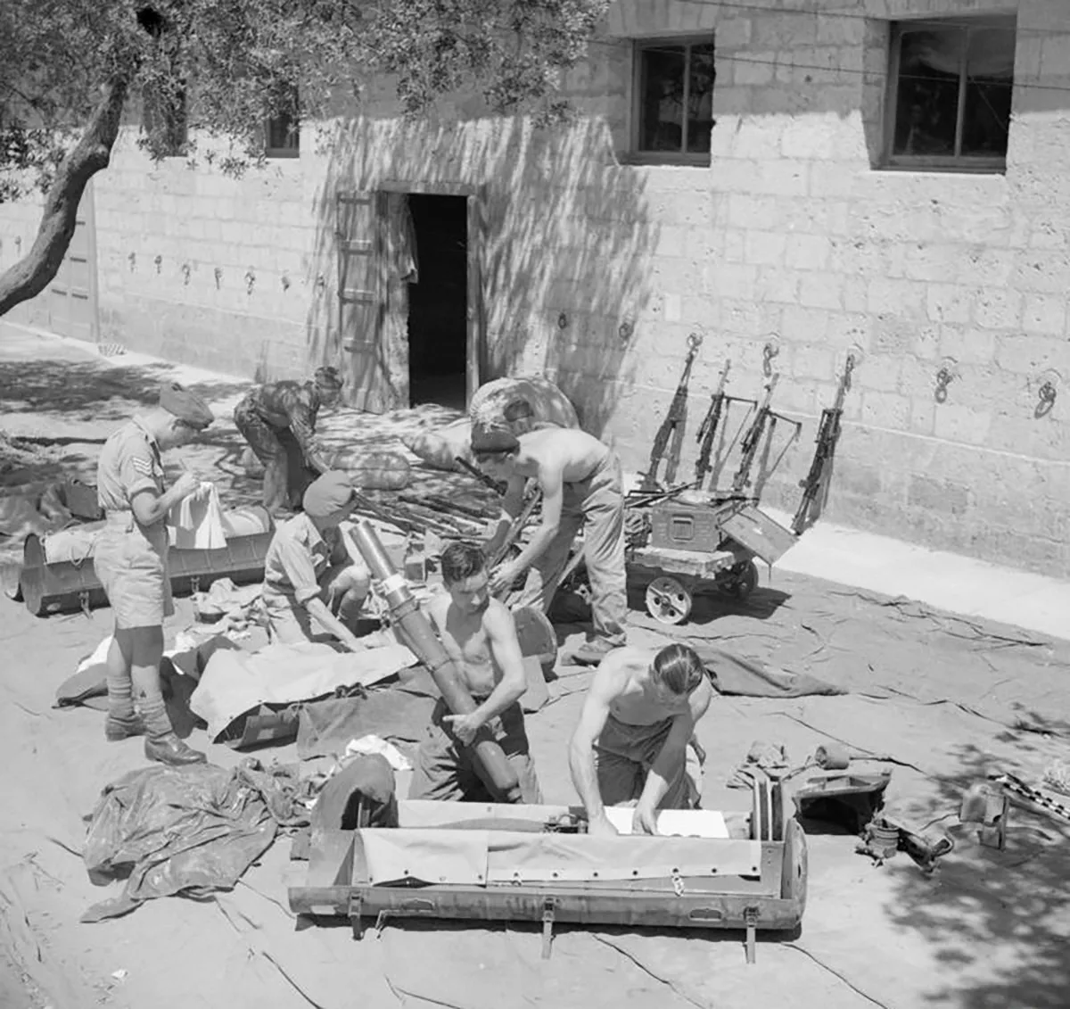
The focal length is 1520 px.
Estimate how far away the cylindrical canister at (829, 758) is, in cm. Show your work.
Edges: (813, 756), (850, 756)
True size ≈ 18.0 cm
Size in pixels = 850 - 813 = 37 px
Depth = focal length · true size / size in pixels = 1520 · 18.0 / 37 = 739.5 cm
